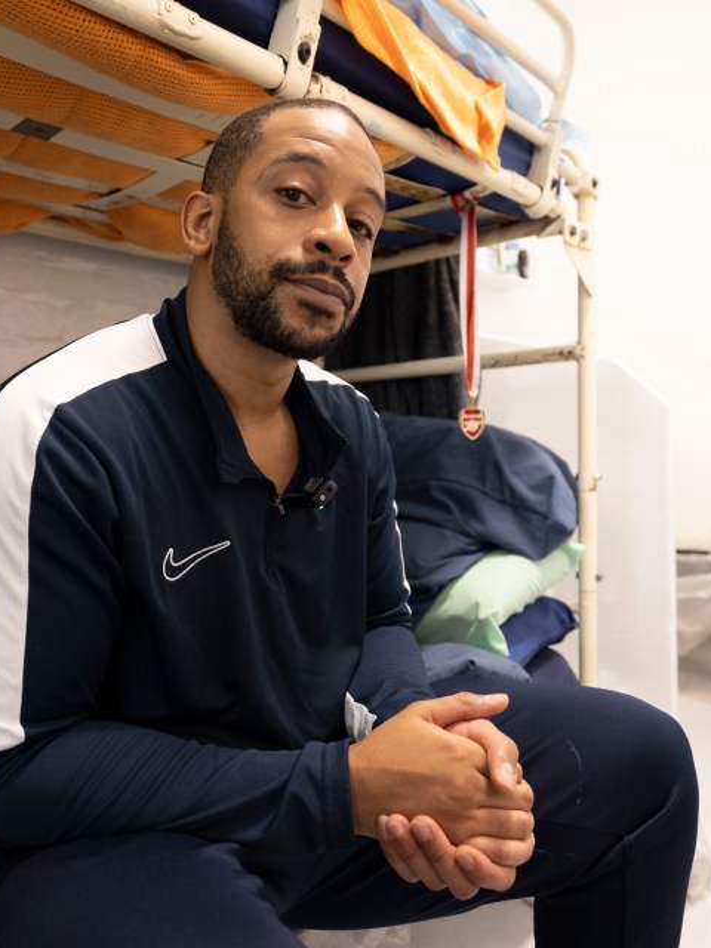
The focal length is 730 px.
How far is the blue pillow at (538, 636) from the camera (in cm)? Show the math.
Opposite edges: (508, 657), (572, 610)
Actual size: about 17.4 cm
Size in the image = sqrt((572 - 508)^2 + (657 - 610)^2) = 79 px
Distance = focal length * actual size / size in the image = 730 * 17.4 / 79 = 160.8 cm
